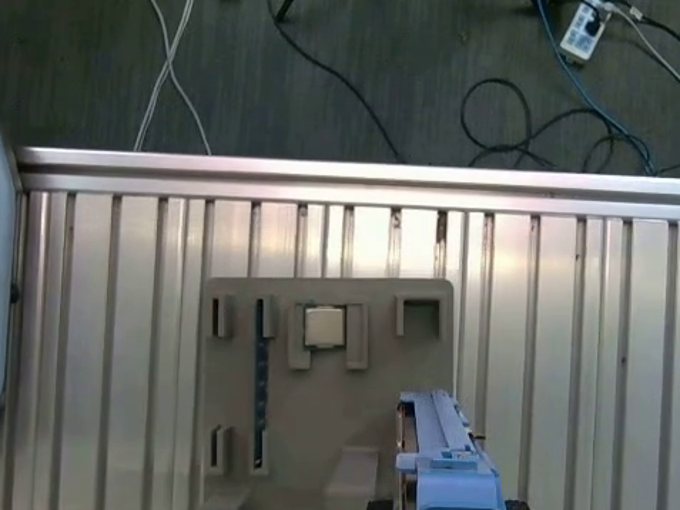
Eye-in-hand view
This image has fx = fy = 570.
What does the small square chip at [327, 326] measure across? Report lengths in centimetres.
3.2 centimetres

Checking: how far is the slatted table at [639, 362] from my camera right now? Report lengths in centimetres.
48.5 centimetres

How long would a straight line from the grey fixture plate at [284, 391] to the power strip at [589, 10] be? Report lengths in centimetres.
125.6 centimetres

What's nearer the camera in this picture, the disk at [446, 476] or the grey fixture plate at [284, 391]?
The disk

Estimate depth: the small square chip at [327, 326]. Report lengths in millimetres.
466 millimetres

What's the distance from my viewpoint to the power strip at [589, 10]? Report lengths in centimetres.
131.3 centimetres

